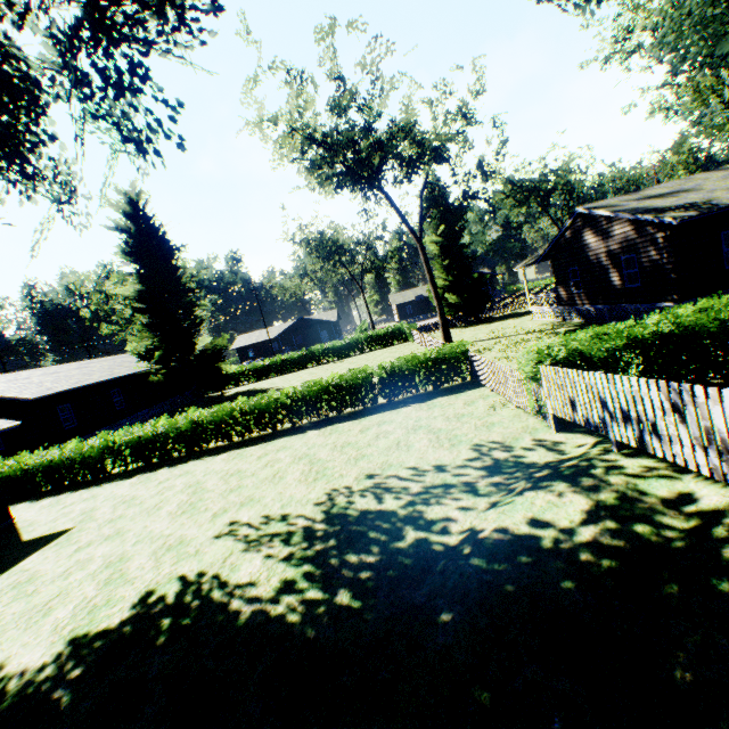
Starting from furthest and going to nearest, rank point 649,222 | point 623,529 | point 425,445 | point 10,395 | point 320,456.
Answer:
point 10,395 > point 649,222 > point 320,456 > point 425,445 > point 623,529

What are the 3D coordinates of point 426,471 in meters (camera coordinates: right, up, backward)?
(1.55, -2.66, -9.09)

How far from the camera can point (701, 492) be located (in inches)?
196

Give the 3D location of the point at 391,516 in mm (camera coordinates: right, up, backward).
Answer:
(553, -3140, -7527)

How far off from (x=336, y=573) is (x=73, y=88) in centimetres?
1077

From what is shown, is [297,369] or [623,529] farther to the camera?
[297,369]

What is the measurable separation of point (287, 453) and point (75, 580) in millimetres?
6464

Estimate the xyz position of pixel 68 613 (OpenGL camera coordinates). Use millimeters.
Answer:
(-5844, -4921, -7207)

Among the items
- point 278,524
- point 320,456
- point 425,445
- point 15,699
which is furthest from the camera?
point 320,456

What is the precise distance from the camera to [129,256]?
31.4 m

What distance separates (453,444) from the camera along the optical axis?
33.4ft

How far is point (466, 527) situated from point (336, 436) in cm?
780

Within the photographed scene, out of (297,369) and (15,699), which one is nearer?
(15,699)

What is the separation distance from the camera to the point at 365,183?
78.4 feet

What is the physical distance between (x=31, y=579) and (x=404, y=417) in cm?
1141

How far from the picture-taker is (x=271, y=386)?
33625mm

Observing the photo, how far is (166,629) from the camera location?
19.8ft

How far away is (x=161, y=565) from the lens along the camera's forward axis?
8047 mm

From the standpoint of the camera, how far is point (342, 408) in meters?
16.3

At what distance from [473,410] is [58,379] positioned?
93.8 feet

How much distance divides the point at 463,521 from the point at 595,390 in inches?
137

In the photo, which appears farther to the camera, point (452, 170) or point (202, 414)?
point (452, 170)

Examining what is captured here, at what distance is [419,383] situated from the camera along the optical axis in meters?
17.2
